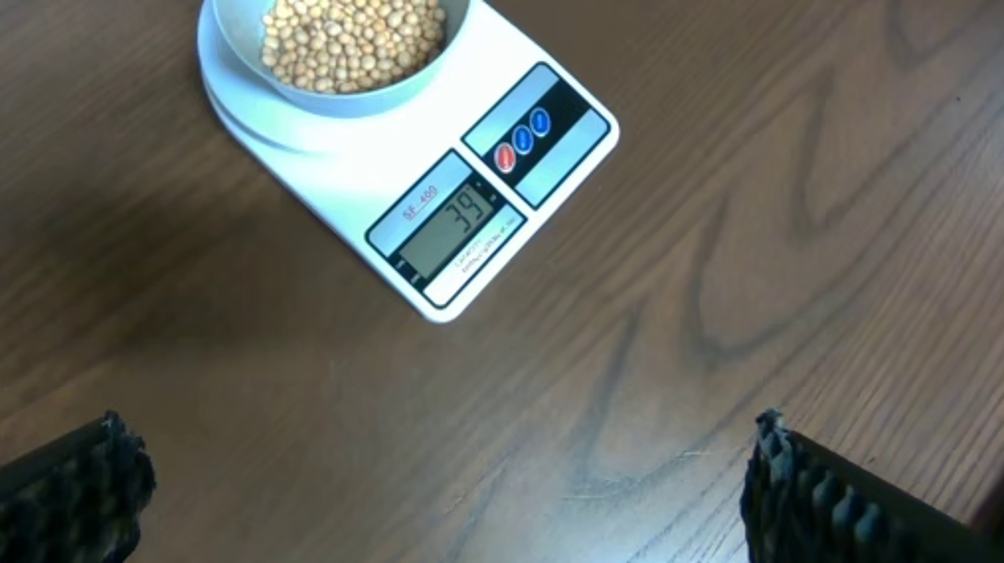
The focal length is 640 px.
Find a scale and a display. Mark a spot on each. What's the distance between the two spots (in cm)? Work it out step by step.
Scale: pixel (435, 180), depth: about 33.6 cm
Display: pixel (467, 210), depth: about 33.5 cm
Gap in the image plane: about 2.3 cm
Depth gap = 33.6 - 33.5 = 0.1 cm
Straight-line distance = sqrt(gap in the image plane^2 + depth gap^2) = sqrt(2.3^2 + 0.1^2) = 2.3 cm
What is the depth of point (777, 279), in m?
0.353
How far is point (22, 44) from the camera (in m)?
0.368
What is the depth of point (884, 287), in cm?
35.5
